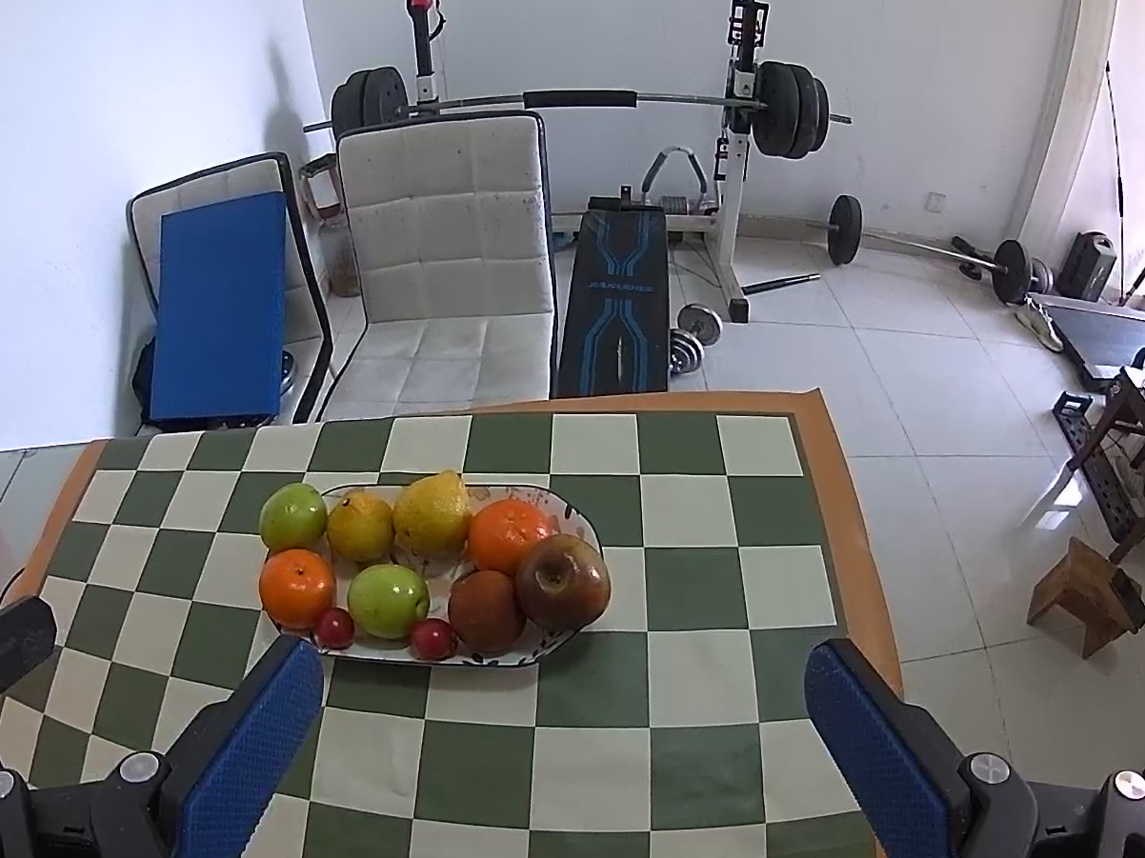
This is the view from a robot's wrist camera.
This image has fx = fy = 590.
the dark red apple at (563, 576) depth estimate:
37cm
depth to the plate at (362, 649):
40cm
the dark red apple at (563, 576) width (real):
6cm
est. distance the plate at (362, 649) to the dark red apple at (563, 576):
16cm
